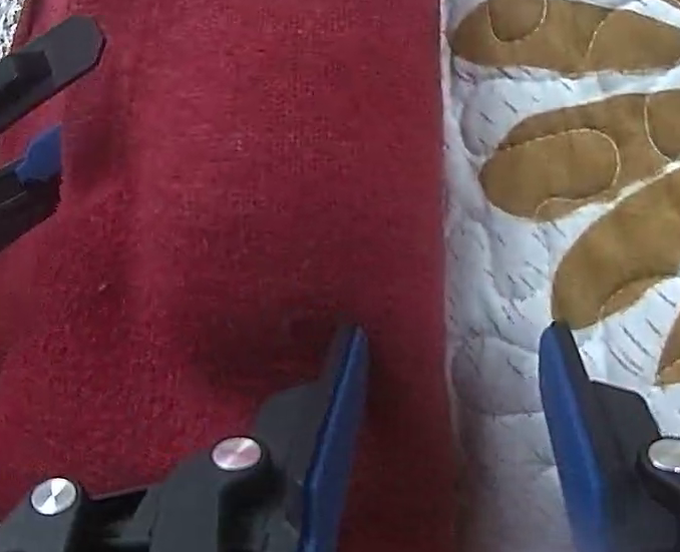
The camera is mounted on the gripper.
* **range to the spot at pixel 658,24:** 11.8 cm
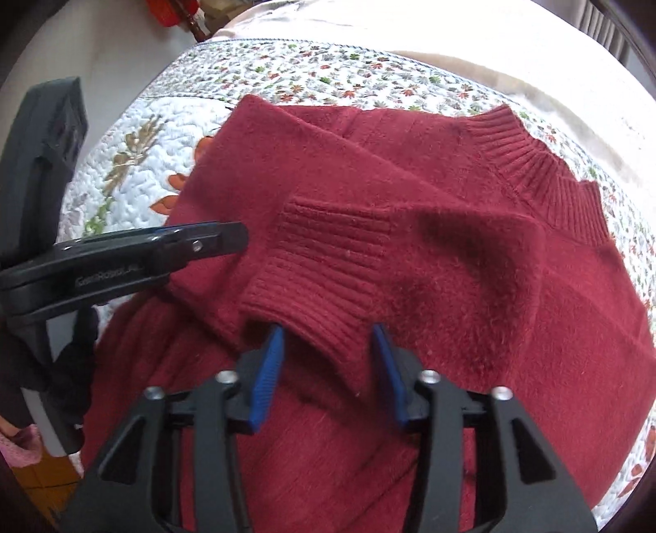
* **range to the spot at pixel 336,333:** 12.4 cm
